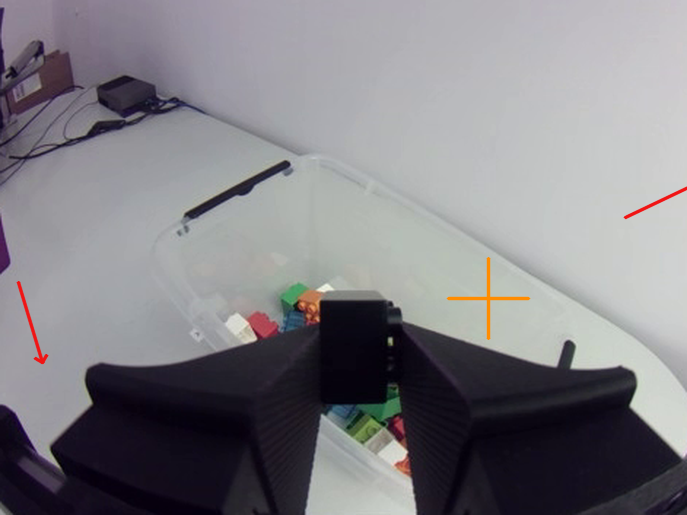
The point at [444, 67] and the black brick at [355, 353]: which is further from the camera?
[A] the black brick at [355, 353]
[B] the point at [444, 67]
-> [B]
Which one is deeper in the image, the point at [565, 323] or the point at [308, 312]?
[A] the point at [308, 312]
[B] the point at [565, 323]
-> [A]
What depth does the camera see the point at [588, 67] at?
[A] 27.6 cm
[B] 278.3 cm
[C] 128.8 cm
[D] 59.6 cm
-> [A]
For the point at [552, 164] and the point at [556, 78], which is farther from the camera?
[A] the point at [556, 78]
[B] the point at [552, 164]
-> [B]
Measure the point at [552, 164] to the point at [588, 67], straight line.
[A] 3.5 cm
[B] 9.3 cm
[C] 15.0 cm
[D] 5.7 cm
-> [C]
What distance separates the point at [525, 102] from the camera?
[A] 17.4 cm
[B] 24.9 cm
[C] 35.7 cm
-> [C]
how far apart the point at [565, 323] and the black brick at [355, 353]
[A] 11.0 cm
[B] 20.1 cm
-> [B]
